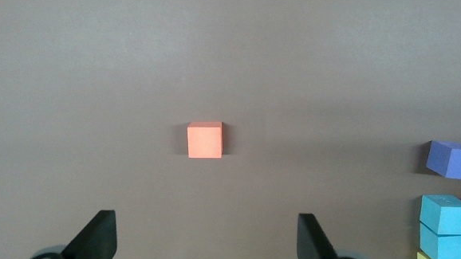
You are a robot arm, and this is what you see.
> How far in the gripper's pointing direction does the orange block lie beyond the fingertips? (Unit: centimetres)
41.5 centimeters
> Tell me whether the orange block is left or right of the end effector.
left
